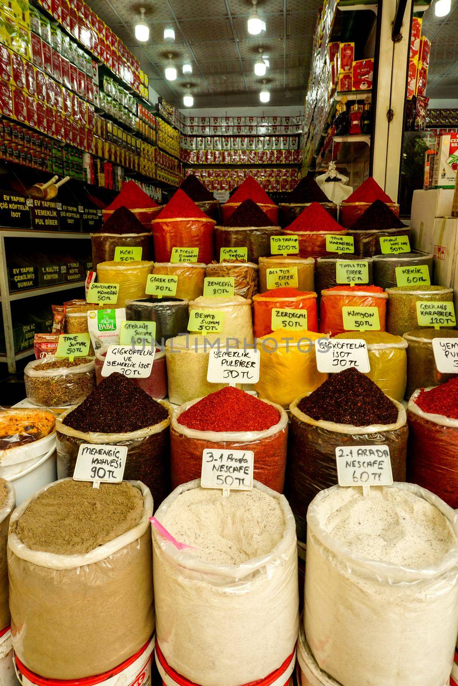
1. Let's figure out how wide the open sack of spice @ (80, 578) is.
around 0.38 metres
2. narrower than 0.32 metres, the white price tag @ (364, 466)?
yes
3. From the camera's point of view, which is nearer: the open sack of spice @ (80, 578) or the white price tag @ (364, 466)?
the open sack of spice
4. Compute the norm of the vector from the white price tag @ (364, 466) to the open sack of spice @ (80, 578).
around 0.85 metres
